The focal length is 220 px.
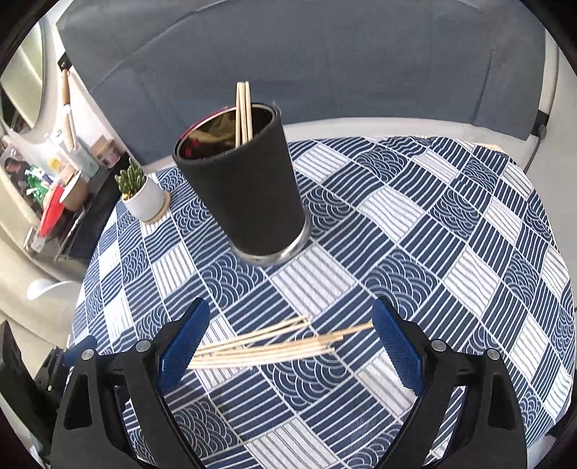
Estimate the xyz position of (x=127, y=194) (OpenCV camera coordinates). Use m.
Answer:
(-0.303, -0.087, 0.335)

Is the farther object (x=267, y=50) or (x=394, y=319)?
(x=267, y=50)

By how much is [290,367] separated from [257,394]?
0.050 m

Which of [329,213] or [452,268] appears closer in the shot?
[452,268]

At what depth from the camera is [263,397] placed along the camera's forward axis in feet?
0.633

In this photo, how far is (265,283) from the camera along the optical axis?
0.266 metres

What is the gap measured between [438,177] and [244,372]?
39.4 cm

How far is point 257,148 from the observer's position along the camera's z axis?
0.525 feet

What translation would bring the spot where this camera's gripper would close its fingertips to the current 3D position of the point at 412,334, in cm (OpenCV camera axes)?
(5.1, 0.3, -5.4)

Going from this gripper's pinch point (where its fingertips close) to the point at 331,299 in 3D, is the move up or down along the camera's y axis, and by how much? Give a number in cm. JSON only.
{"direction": "down", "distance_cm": 3.0}

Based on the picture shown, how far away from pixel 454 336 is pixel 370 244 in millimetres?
156

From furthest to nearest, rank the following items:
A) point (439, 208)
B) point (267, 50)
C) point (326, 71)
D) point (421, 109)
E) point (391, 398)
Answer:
point (421, 109), point (326, 71), point (267, 50), point (439, 208), point (391, 398)

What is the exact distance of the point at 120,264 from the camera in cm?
34.4

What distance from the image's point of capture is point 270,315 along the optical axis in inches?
9.58

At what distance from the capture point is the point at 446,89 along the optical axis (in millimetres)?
291

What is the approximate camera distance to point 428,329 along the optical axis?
0.624ft

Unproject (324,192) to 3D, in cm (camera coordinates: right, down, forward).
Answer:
(5.6, -7.2, 32.4)

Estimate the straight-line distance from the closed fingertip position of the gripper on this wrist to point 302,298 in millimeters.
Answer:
123

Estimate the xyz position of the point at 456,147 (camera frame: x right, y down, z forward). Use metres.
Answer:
(0.331, -0.182, 0.311)

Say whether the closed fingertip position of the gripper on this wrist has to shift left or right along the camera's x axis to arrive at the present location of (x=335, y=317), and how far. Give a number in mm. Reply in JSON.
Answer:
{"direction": "right", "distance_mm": 51}

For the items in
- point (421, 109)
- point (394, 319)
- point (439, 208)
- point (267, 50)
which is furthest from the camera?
point (421, 109)

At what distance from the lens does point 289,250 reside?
0.276 meters

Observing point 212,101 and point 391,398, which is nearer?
point 391,398

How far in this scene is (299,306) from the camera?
24.3 cm

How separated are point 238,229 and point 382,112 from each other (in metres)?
0.395

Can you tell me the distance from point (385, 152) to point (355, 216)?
0.505 ft

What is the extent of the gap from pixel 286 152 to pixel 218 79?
31.9cm
